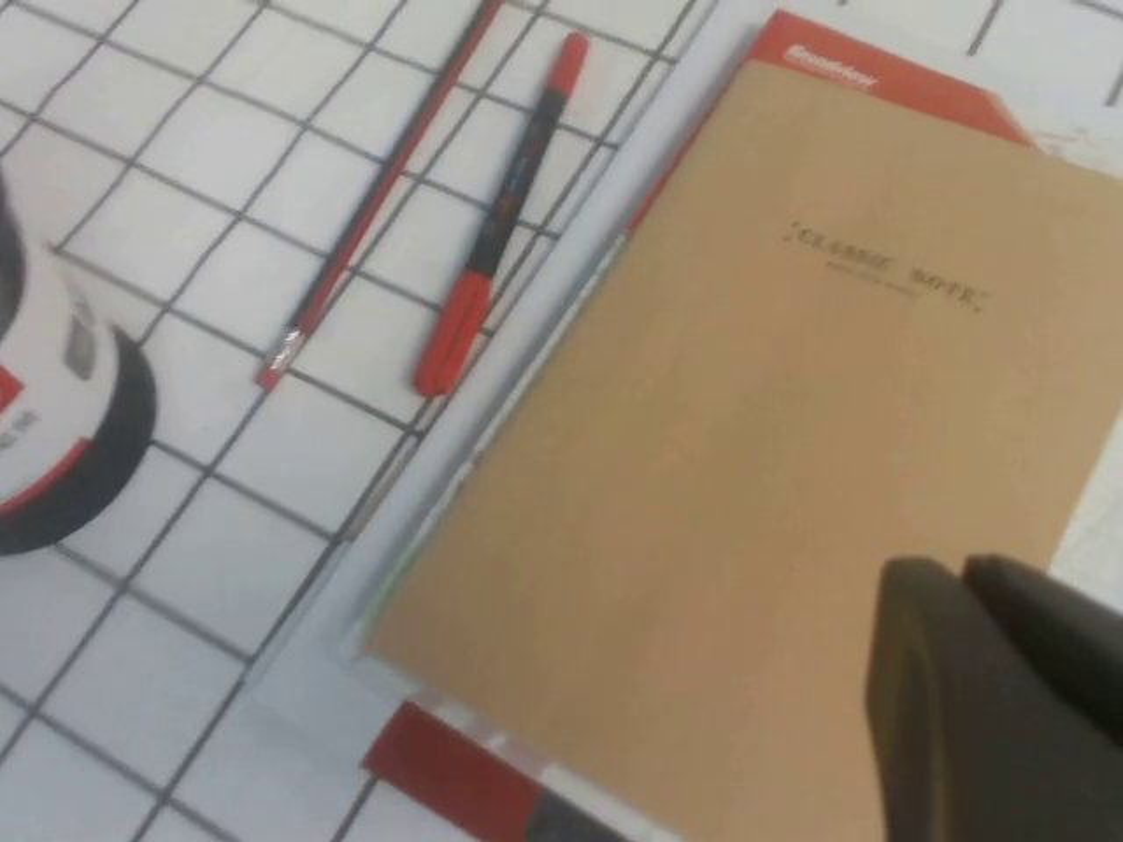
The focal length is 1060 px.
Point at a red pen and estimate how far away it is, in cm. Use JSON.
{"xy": [500, 221], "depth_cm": 35.2}
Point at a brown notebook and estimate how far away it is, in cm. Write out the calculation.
Pixel: (737, 404)
Edges: (580, 316), (972, 552)
Apparent size = sqrt((972 - 580)^2 + (552 - 316)^2) = 458 px
Real size ≈ 12.6 cm
Depth = focal length * real size / apparent size = 1060 * 12.6 / 458 = 29.2 cm
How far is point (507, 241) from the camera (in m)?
0.351
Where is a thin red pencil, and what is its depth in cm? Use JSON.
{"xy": [378, 192], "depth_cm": 36.6}
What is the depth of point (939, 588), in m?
0.103
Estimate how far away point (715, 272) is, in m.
0.315
